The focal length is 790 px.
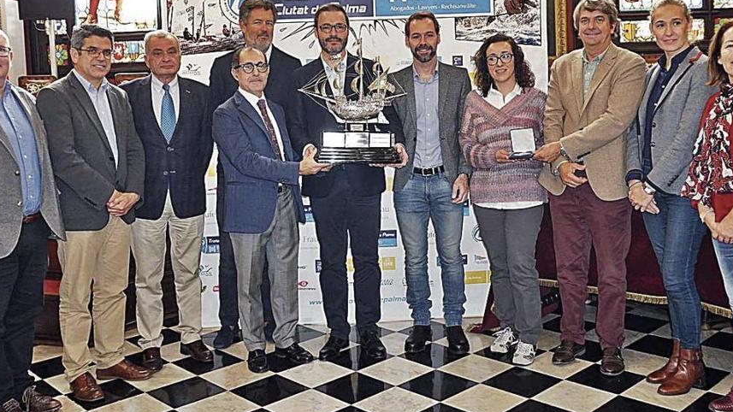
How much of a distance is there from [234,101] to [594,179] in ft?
5.64

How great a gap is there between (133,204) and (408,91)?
146 centimetres

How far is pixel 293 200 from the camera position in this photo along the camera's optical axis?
12.9 feet

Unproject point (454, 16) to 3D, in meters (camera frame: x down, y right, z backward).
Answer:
(-1.09, 0.50, -4.54)

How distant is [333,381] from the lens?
373 centimetres

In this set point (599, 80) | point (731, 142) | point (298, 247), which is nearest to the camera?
point (731, 142)

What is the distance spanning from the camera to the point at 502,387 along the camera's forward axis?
3.62 metres

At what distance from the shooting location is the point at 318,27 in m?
3.89

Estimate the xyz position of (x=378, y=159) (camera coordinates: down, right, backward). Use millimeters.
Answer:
(-217, 56, -3680)

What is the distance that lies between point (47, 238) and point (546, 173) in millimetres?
2297

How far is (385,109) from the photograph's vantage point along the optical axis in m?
3.97

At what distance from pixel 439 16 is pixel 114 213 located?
7.03 feet

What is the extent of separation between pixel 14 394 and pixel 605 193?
8.98 feet

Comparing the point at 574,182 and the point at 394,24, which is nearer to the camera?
the point at 574,182

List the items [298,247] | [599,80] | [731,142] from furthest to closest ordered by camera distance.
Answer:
[298,247] → [599,80] → [731,142]

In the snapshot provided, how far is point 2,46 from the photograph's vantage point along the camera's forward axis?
317 cm

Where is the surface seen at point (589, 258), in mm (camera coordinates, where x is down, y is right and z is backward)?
(281, 1191, -4219)

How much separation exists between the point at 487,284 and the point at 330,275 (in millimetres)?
1170

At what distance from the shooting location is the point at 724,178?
3042mm

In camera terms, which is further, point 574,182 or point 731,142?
point 574,182

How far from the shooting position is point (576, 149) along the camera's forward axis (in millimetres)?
3600

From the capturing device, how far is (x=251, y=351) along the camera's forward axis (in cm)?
394

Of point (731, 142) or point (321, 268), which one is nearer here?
point (731, 142)
